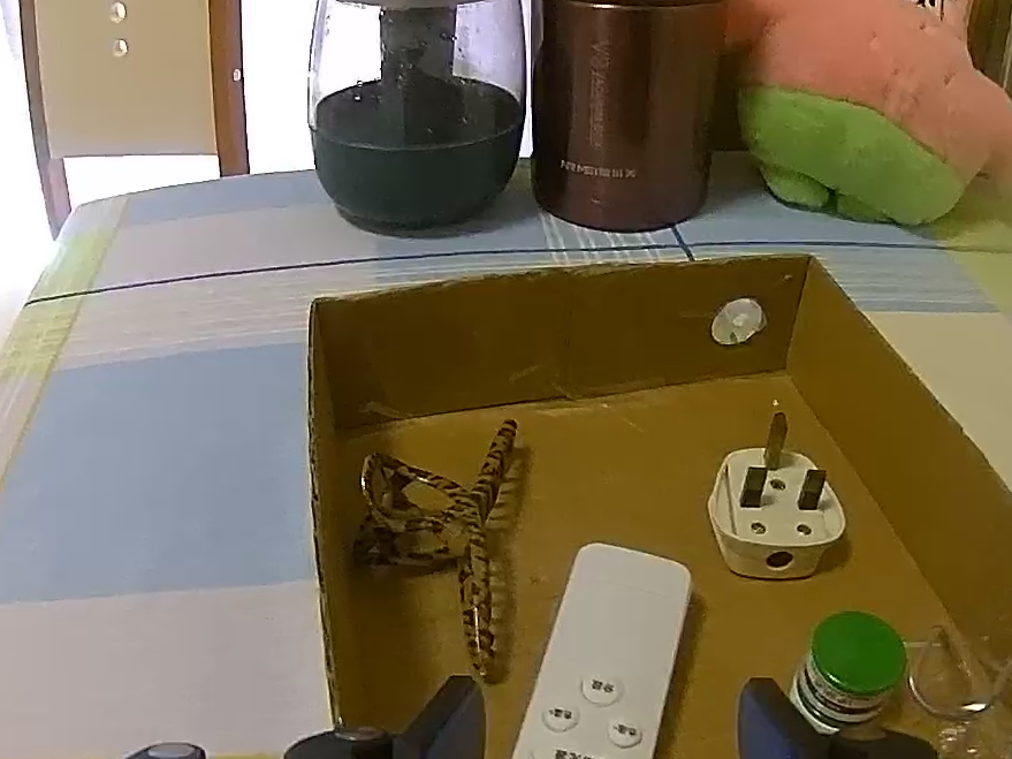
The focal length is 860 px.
Could the gripper sweep through the whole left half of the photo and hit the white plug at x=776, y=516?
no
Would the white plug mostly fit inside a crop of the image's left half?
no
